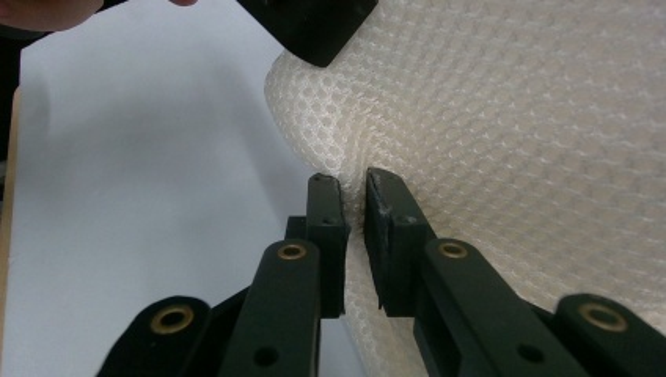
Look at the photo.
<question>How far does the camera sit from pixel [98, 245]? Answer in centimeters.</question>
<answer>18.2 cm.</answer>
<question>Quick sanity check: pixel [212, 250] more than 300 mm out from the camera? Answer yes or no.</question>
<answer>No.</answer>
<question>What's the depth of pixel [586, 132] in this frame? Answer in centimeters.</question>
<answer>6.6 cm.</answer>
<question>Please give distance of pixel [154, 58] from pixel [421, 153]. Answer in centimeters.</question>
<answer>27.4 cm.</answer>
